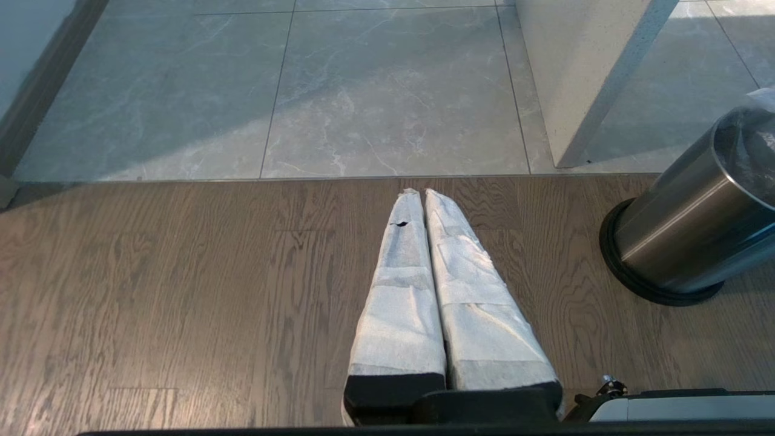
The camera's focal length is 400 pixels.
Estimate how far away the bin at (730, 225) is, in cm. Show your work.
True size ≈ 18.2 cm
Edge pixels: (675, 161), (760, 260)
Apparent size = √((760 - 675)² + (260 - 161)²) = 130 px
Distance from the camera = focal length × true size / apparent size = 400 × 18.2 / 130 = 56.0 cm
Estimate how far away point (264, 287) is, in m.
0.766
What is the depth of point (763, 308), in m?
0.717
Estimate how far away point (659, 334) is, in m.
0.700
